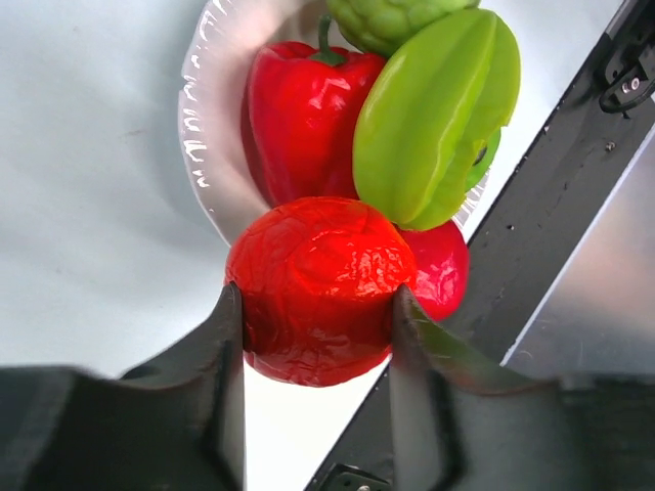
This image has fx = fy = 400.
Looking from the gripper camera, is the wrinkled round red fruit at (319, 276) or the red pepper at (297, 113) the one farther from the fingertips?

the red pepper

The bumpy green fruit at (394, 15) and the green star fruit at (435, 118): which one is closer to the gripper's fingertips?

the green star fruit

